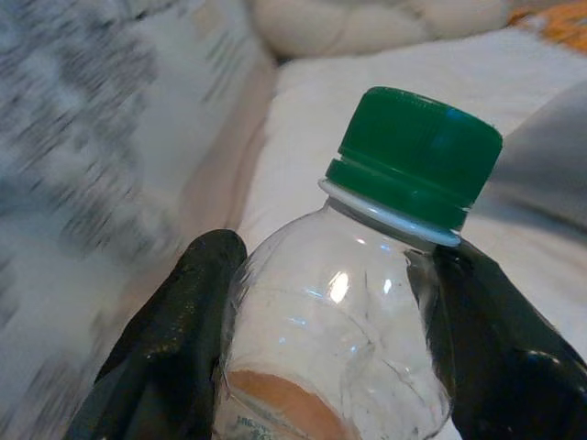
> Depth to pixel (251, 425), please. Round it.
0.07m.
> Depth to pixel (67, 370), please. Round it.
0.23m.
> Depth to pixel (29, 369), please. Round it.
0.21m.
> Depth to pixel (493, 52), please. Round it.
0.89m.
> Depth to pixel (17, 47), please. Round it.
0.25m.
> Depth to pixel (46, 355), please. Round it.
0.22m.
